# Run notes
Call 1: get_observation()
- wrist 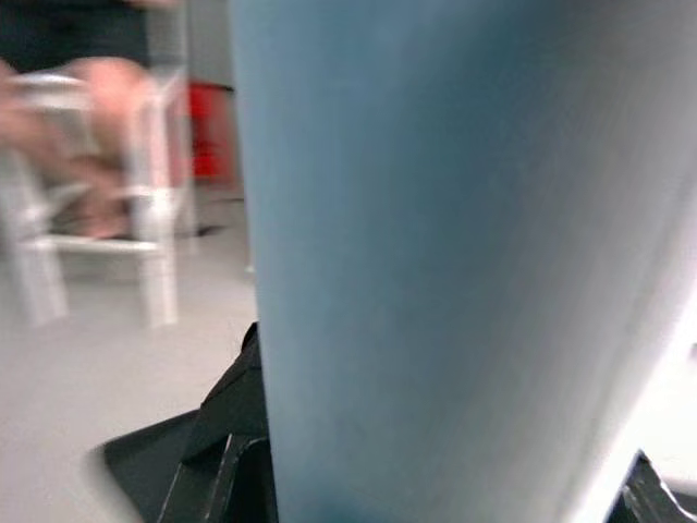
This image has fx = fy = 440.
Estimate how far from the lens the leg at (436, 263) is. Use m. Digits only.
0.051
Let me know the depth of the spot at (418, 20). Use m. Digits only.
0.044
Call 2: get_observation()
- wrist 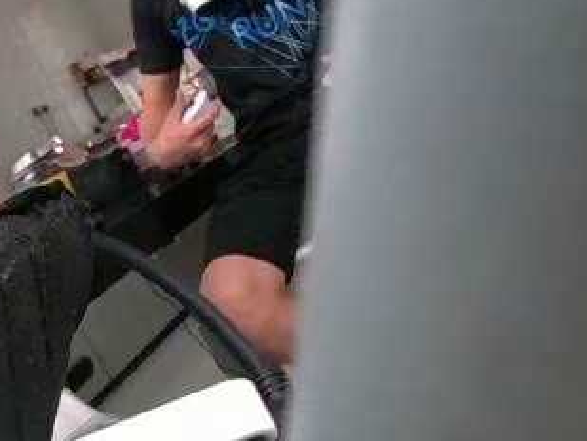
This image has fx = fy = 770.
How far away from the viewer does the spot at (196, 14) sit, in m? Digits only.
1.200
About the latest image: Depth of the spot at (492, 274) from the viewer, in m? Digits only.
0.056
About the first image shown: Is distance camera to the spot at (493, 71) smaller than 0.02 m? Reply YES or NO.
NO
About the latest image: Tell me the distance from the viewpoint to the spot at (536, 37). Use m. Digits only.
0.052
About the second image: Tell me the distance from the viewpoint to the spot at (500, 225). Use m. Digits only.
0.055
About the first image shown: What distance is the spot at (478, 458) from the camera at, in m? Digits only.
0.060
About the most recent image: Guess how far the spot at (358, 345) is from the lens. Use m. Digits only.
0.062
